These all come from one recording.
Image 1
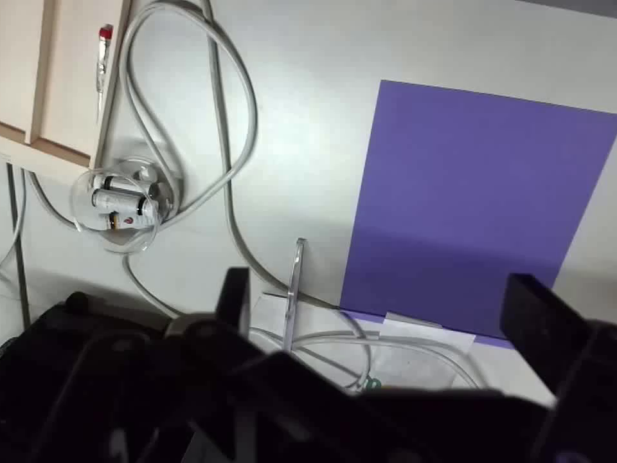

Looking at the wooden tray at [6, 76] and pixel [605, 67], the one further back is the wooden tray at [6, 76].
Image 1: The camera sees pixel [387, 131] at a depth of 0.561 m.
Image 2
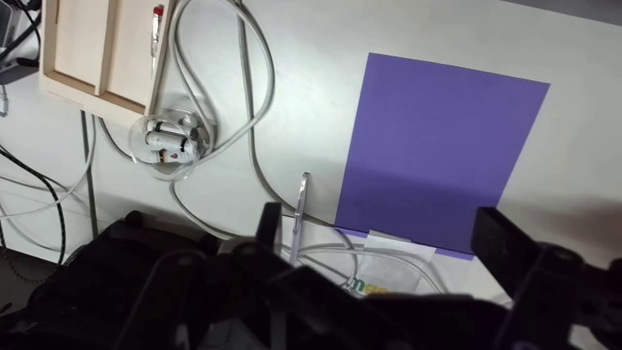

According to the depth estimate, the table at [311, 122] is 0.593 m from the camera.
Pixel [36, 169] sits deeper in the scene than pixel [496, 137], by 0.189 m.
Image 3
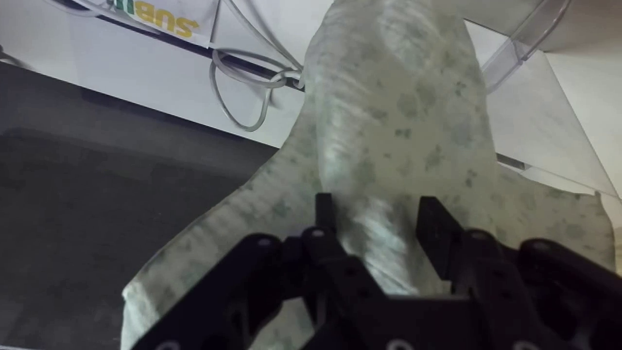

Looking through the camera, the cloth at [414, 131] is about 0.186 m away.
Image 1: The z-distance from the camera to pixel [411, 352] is 0.685 m.
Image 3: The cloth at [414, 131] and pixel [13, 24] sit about 0.603 m from each other.
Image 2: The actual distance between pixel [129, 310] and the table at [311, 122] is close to 0.452 m.
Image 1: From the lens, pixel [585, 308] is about 0.623 m away.
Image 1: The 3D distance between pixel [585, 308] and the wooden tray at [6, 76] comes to 0.805 m.
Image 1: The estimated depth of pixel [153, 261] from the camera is 0.695 m.
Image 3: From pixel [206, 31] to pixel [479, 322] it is 0.489 m.
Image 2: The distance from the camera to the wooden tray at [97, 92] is 0.608 m.
